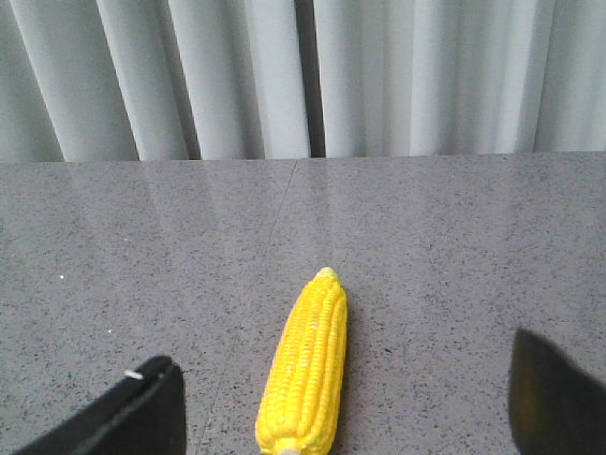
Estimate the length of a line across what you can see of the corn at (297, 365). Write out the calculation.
Actual size ≈ 4.7 cm
Opposite edges: (273, 358), (341, 378)
Apparent size = √((341 − 273)² + (378 − 358)²) = 71 px
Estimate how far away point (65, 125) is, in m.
0.72
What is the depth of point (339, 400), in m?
0.35
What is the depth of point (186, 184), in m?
0.67
